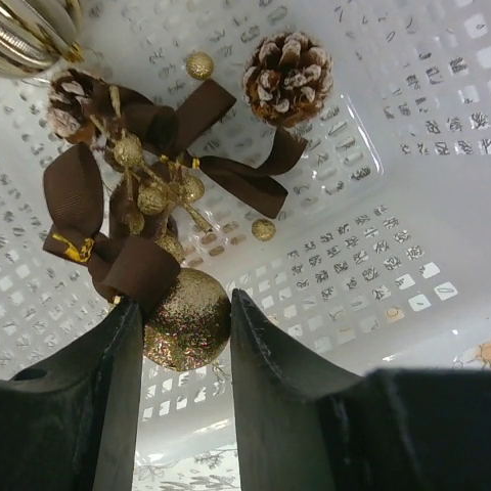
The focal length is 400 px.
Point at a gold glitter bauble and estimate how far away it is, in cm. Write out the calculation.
Pixel: (186, 327)
Edges: (162, 366), (219, 284)
Size in the image = √((219 − 162)² + (366 − 284)²) = 100 px
Actual size ≈ 3.5 cm
Depth = focal length × actual size / size in the image = 400 × 3.5 / 100 = 14.0 cm
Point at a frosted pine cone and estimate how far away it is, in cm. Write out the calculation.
Pixel: (288, 77)
Edges: (249, 60), (325, 98)
Size in the image = √((325 − 249)² + (98 − 60)²) = 85 px
Actual size ≈ 3.9 cm
Depth = focal length × actual size / size in the image = 400 × 3.9 / 85 = 18.4 cm
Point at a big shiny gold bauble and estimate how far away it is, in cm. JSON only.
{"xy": [2, 31], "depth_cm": 17.1}
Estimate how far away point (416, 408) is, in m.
0.03
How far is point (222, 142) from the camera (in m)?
0.23
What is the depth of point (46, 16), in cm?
17.4
